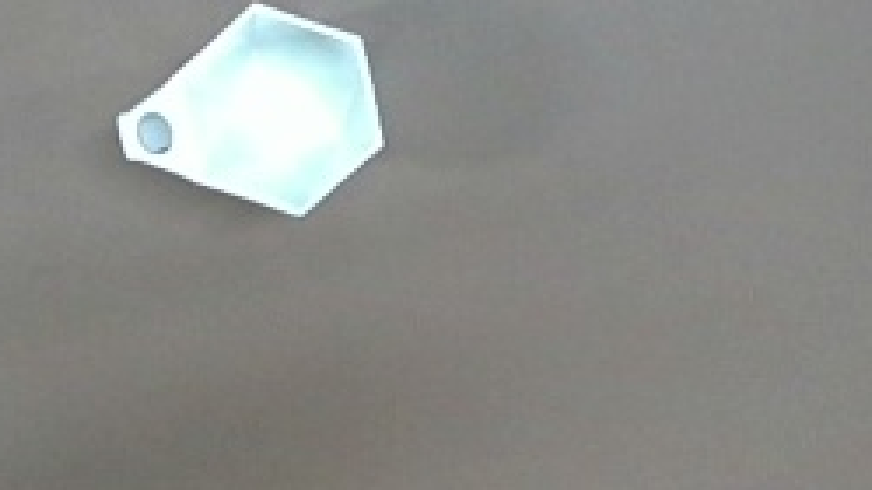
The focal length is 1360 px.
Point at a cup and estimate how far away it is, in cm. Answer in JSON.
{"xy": [267, 113], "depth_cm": 64.7}
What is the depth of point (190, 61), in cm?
64.7
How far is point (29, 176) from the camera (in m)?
0.66
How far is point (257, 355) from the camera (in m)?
0.66
